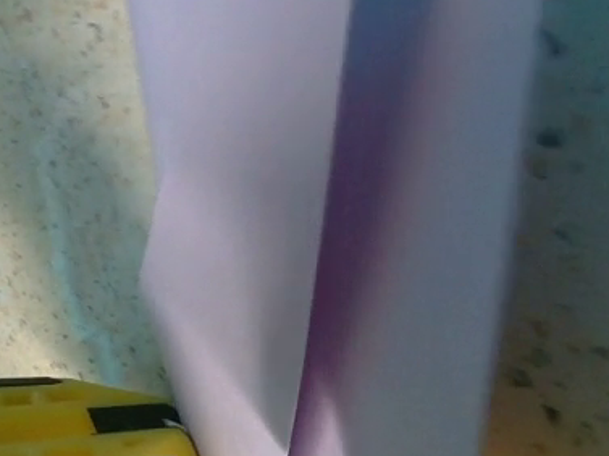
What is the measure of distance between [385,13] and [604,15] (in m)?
0.026

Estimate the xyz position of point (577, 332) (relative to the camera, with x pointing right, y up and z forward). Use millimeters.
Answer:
(33, -13, 77)

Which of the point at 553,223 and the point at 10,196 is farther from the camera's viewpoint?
the point at 10,196

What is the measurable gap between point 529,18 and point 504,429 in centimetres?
5.4

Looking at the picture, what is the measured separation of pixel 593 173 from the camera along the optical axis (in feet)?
0.234

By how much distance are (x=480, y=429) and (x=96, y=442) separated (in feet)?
0.269

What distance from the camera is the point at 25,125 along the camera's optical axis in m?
0.179

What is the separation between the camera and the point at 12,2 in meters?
0.163

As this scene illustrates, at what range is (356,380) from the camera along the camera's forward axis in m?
0.101

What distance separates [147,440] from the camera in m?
0.134

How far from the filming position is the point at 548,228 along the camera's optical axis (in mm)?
76

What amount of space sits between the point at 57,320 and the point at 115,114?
94 millimetres

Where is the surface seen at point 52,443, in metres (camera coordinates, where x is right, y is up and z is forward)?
(-0.053, -0.046, 0.129)

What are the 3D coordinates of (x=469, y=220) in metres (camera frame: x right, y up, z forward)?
(0.020, 0.001, 0.079)

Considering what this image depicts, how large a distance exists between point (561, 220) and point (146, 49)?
8.3cm

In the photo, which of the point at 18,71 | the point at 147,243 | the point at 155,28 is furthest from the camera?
the point at 18,71

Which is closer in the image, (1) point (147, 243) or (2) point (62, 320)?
(1) point (147, 243)

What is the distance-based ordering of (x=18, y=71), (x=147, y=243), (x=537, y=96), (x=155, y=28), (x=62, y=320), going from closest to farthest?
(x=537, y=96) < (x=155, y=28) < (x=147, y=243) < (x=18, y=71) < (x=62, y=320)

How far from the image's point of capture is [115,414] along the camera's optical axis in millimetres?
152

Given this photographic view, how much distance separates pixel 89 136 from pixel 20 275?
92mm

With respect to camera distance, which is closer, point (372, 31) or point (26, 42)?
point (372, 31)

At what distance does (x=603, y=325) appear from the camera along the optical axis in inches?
2.94

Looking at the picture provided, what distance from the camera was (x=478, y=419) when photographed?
91 mm
